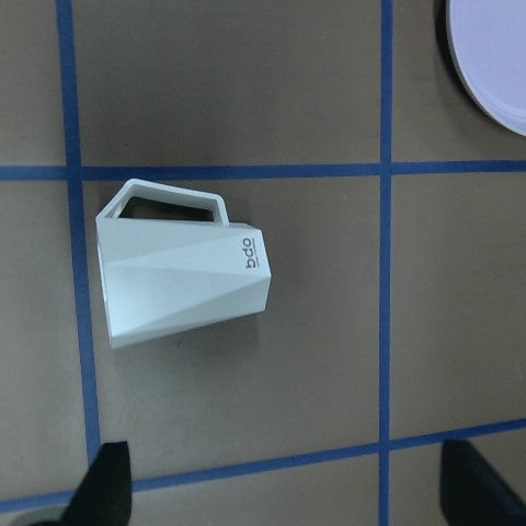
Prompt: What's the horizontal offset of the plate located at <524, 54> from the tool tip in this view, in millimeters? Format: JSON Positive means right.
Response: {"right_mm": 218}

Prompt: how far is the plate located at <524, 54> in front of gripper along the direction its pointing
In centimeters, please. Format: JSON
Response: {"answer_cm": 28.4}

